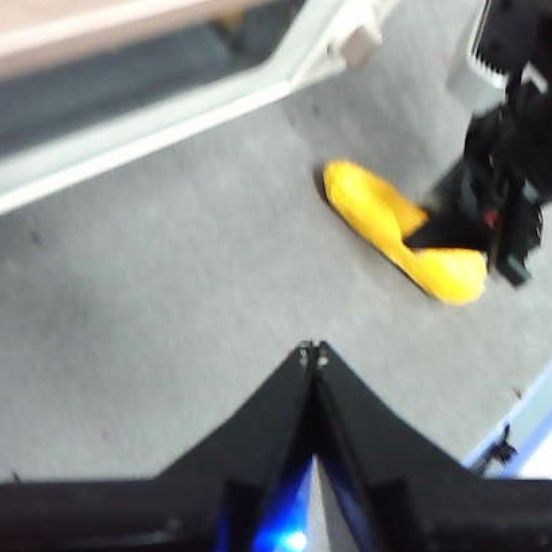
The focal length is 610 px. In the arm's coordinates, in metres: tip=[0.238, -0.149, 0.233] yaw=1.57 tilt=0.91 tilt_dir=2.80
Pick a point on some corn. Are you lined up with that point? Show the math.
Corn: pixel (397, 232)
Spot straight below the gripper: (142, 488)
Gap right in the picture ≈ 0.140 m
Gap up in the picture ≈ 0.157 m
Picture right, in the arm's axes = (cos(yaw), sin(yaw)) = (cos(1.57), sin(1.57)) = (0.001, 1.000)
Picture up, in the arm's axes = (-sin(yaw), cos(yaw)) = (-1.000, 0.001)
Move = gap right * picture right + gap up * picture up = 0.140 * (0.001, 1.000) + 0.157 * (-1.000, 0.001) = (-0.157, 0.140) m
New position = tip + move = (0.238, -0.149) + (-0.157, 0.140) = (0.081, -0.009) m
Distance to move = sqrt((-0.157)^2 + 0.140^2) = 0.210 m
Lined up (within 0.02 m)? 0.210 >= 0.02, so no
